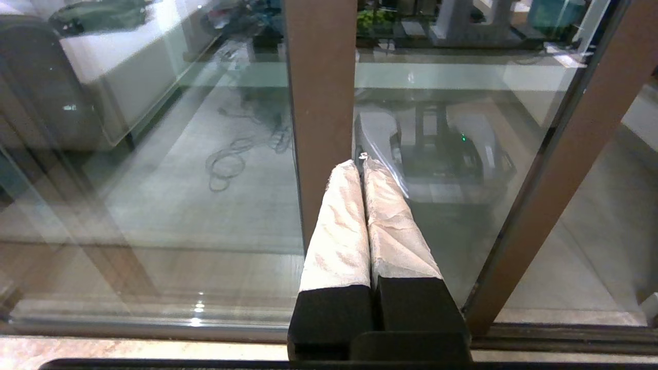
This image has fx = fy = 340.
[request] Which has more distance from the camera: the point at 497,54 or the bottom track at 565,334?
[reply] bottom track at 565,334
[request] Range to the point at 639,351? [mm] No need to be exact.
[reply] 958
[request] So how far away from us is the point at 549,153 in this picture? [mm] No need to be exact.
[reply] 523
[request] Tell me the distance from the viewpoint to the point at 545,197. [mm] No need to be exact.
[reply] 583
[request] Need the farther of the point at 316,23 and the point at 310,145 from the camera.
[reply] point at 310,145
